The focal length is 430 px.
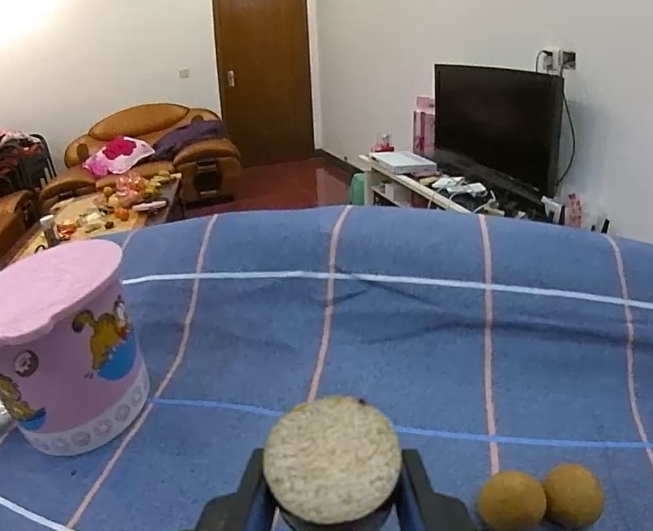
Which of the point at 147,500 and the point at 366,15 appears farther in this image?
the point at 366,15

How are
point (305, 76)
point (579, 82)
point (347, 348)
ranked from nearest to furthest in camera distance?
point (347, 348), point (579, 82), point (305, 76)

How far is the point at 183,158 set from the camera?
2.963 metres

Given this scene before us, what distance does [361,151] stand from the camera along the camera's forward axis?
11.116 feet

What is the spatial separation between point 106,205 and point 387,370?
1.854 metres

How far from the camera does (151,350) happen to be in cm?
25.3

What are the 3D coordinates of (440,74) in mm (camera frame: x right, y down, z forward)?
(516, -922, 1836)

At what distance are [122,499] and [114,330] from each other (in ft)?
0.261

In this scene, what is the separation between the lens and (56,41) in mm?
3054

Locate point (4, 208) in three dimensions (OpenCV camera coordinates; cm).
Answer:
(-233.7, -55.5, 249.9)

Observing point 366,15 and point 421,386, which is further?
point 366,15

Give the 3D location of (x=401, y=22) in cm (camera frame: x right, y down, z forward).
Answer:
(45.1, -156.0, 237.9)

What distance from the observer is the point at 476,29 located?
175.2 centimetres

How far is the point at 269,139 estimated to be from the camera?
4.181 m

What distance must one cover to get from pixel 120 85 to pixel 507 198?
3548 millimetres

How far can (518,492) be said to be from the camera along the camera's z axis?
13.2 centimetres

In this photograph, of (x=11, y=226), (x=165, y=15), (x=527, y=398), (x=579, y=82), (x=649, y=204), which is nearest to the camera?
(x=527, y=398)

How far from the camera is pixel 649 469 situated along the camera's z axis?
0.148m

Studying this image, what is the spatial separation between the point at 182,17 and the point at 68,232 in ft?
9.570

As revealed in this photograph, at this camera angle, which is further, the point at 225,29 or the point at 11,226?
the point at 225,29

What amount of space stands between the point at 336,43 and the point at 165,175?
2.172 m

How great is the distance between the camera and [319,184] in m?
3.575

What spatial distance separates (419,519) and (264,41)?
14.335 ft
